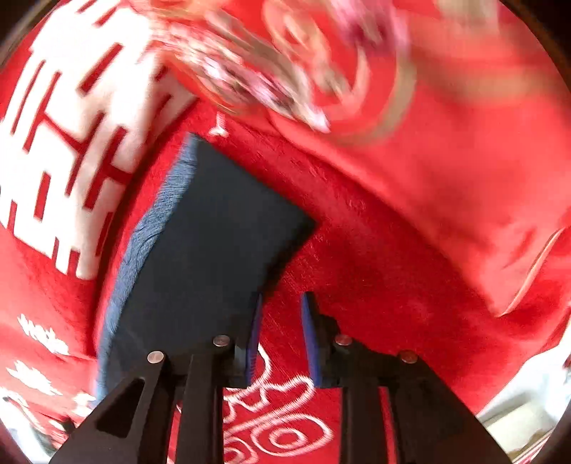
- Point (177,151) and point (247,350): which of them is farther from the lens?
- Point (177,151)
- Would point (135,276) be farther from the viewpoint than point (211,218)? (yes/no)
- Yes
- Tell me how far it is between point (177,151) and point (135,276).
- 14.5 cm
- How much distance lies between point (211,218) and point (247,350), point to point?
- 10.8 cm
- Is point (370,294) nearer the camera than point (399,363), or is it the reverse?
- Point (399,363)
